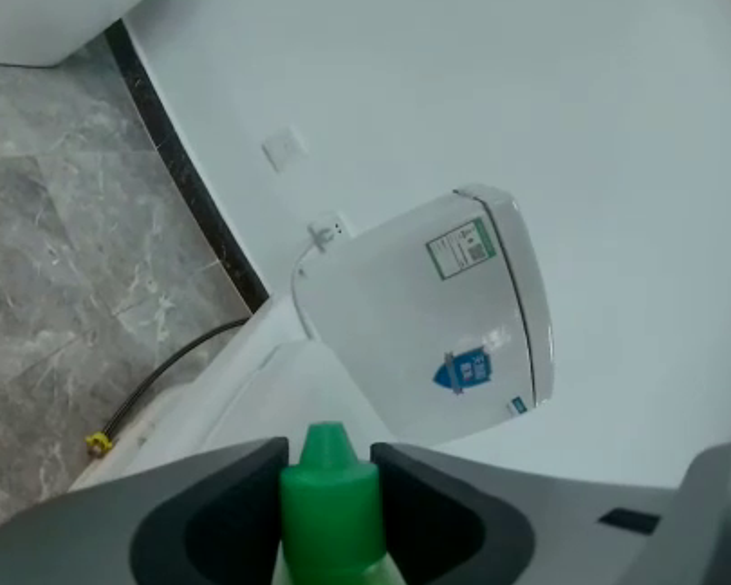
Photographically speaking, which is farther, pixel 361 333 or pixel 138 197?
pixel 138 197

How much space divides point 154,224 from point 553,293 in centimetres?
172.4

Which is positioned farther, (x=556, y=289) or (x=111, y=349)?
(x=556, y=289)

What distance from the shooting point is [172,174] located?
3.536 feet

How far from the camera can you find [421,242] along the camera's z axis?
467 millimetres

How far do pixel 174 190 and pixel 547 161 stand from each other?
63.99 inches

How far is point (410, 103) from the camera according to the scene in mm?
929

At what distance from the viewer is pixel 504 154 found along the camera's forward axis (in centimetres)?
95.0

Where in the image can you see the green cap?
(333, 519)

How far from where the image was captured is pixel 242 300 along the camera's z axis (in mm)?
1266

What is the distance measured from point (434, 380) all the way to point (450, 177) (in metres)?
0.797

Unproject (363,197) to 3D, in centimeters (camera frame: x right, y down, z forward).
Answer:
(-0.3, -38.3, 107.4)

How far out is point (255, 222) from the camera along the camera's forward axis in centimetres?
114.8

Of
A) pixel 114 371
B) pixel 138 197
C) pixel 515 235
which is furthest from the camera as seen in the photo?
pixel 138 197

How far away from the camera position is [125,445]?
0.470m

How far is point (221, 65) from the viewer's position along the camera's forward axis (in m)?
0.902

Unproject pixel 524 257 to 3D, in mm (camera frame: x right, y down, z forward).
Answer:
(276, -62, 448)

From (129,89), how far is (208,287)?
118.3 cm
